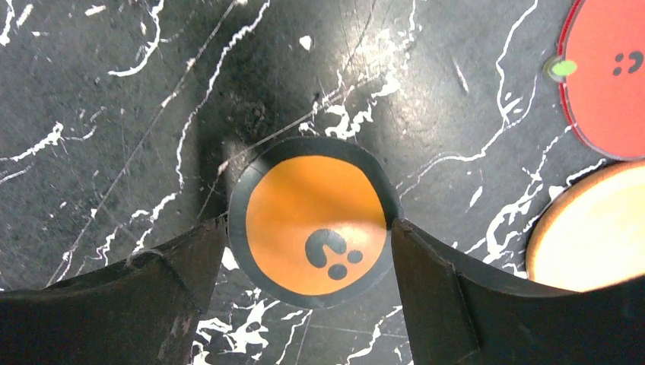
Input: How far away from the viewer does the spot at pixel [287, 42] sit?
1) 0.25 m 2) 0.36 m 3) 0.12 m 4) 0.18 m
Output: 3) 0.12 m
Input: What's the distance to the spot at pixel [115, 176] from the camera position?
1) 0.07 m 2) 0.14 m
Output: 2) 0.14 m
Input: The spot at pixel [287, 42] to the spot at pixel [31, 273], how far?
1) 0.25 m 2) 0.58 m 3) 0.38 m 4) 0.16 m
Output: 4) 0.16 m
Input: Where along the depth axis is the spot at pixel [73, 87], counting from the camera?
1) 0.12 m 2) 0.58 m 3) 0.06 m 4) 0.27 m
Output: 1) 0.12 m
